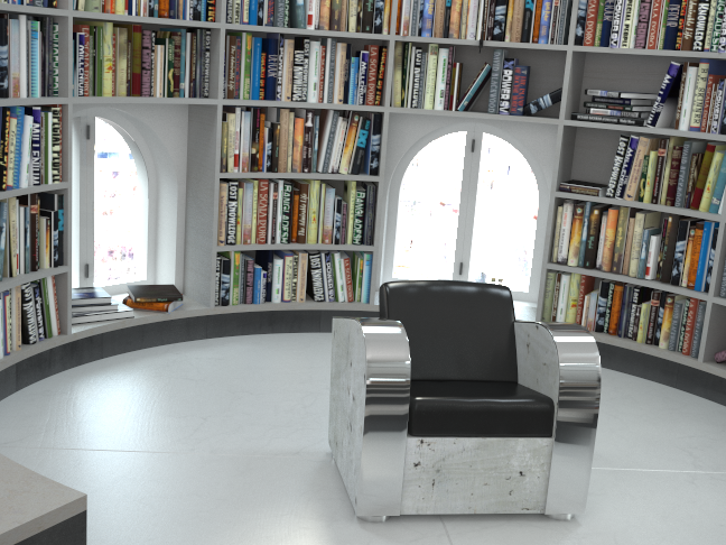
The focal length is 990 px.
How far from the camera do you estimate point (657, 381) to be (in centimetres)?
520

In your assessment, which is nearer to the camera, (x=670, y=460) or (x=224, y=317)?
(x=670, y=460)

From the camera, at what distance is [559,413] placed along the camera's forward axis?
3.40 meters

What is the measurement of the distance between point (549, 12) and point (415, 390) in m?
2.63

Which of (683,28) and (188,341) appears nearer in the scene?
(683,28)

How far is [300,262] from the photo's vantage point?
218 inches

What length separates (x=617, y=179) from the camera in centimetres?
525

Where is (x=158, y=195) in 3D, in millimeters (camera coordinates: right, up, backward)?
(-1152, 432, -5553)

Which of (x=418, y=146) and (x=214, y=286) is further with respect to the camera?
(x=418, y=146)

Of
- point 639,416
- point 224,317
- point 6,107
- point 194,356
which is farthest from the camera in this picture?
point 224,317

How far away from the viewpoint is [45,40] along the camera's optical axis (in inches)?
170

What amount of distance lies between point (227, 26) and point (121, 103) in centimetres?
68

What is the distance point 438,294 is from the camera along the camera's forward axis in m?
3.84

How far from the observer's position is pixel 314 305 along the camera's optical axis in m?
5.60

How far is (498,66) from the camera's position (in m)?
5.36

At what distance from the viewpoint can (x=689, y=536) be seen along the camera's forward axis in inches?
137

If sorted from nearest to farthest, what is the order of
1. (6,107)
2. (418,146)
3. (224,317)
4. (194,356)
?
(6,107) → (194,356) → (224,317) → (418,146)

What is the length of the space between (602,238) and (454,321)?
1.82m

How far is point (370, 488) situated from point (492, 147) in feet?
91.9

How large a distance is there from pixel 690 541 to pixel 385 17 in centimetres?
314

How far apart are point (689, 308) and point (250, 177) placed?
2351 mm

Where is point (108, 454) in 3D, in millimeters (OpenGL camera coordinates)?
(-978, -698, -3751)

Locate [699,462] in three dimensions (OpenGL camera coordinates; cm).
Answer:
(139, -79, -416)
